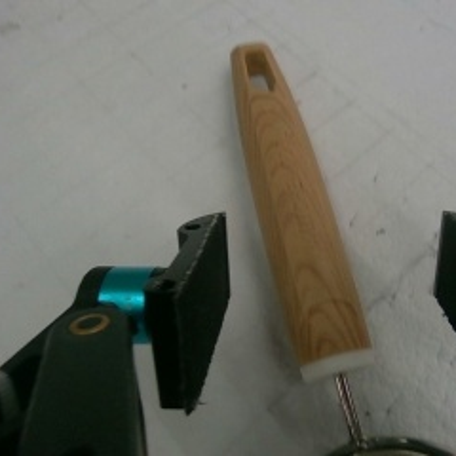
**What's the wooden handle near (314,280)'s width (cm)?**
2.2cm.

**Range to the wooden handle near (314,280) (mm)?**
114mm.

